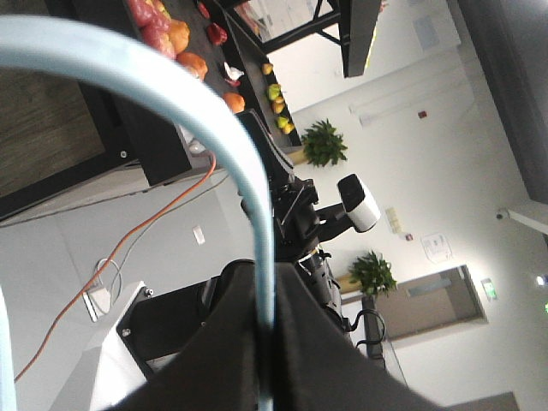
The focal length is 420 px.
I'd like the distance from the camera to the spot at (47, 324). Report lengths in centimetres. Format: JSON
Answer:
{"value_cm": 137}
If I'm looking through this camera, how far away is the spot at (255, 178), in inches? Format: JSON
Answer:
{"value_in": 3}
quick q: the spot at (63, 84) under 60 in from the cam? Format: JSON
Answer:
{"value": true}
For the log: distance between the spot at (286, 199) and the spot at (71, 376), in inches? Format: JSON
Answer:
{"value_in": 12}
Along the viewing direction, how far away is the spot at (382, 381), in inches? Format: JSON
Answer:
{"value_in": 3}
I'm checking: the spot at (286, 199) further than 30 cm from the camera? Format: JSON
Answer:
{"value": true}
